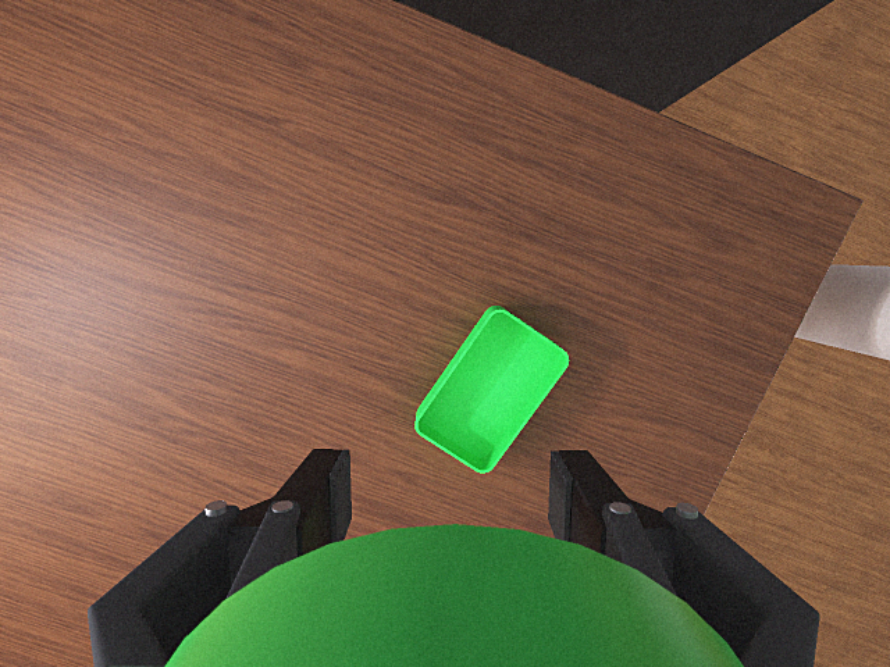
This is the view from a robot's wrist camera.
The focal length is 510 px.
which closer to fingertip, pixel (60, 93) or pixel (341, 199)
Format: JSON
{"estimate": "pixel (341, 199)"}
which closer to fingertip, the tray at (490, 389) or pixel (460, 93)
Format: JSON
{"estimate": "tray"}
